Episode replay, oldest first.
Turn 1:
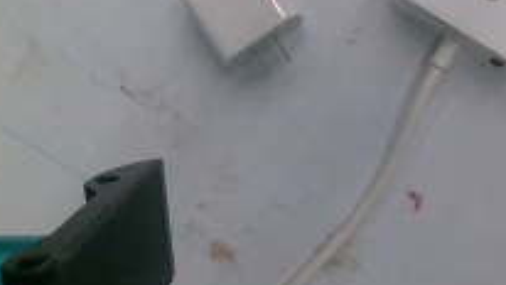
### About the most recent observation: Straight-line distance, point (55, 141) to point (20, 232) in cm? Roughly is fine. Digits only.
6

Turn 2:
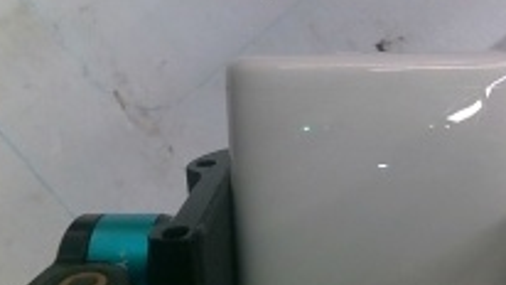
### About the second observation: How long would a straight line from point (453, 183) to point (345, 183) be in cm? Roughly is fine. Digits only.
2

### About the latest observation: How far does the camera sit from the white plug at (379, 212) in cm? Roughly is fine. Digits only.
9

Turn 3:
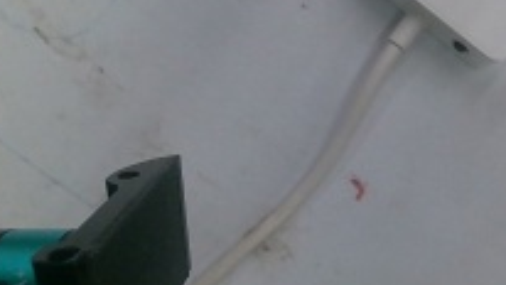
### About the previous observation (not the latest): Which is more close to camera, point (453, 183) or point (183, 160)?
point (453, 183)

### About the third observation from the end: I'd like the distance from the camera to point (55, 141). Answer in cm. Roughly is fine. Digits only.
33

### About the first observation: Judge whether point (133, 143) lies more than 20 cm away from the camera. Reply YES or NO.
YES.

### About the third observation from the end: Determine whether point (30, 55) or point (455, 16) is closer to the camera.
point (455, 16)

